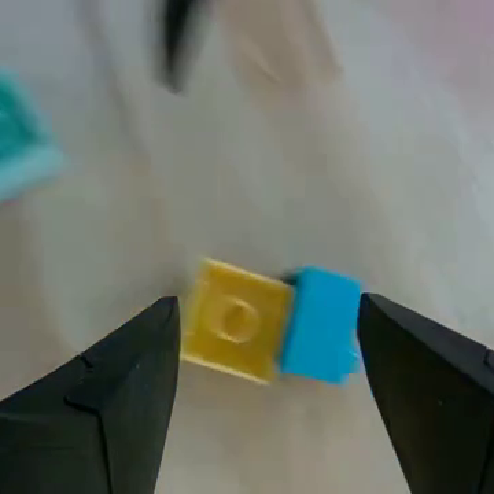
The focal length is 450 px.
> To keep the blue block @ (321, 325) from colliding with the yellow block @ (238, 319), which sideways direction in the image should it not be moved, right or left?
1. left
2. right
1. left
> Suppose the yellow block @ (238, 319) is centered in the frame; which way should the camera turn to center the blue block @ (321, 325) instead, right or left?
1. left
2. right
2. right
